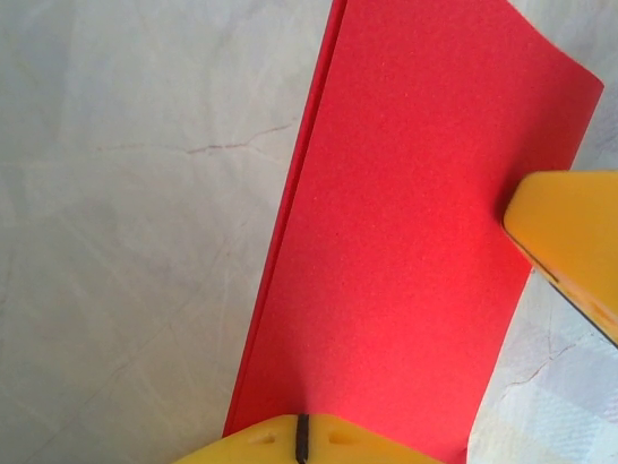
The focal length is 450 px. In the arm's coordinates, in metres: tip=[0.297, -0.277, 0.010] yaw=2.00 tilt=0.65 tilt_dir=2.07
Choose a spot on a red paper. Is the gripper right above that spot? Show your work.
Red paper: pixel (441, 99)
Where the gripper would land: (297, 434)
Gap right in the picture: about 0.035 m
Gap up in the picture: about 0.065 m
Picture right, in the arm's axes = (cos(yaw), sin(yaw)) = (cos(2.00), sin(2.00)) = (-0.416, 0.909)
Picture up, in the arm's axes = (-sin(yaw), cos(yaw)) = (-0.909, -0.416)
Move = gap right * picture right + gap up * picture up = 0.035 * (-0.416, 0.909) + 0.065 * (-0.909, -0.416) = (-0.074, 0.005) m
Target = tip + move = (0.297, -0.277) + (-0.074, 0.005) = (0.223, -0.272) m
Length of the move = sqrt((-0.074)^2 + 0.005^2) = 0.074 m
Lined up (within 0.02 m)? 0.074 >= 0.02, so no
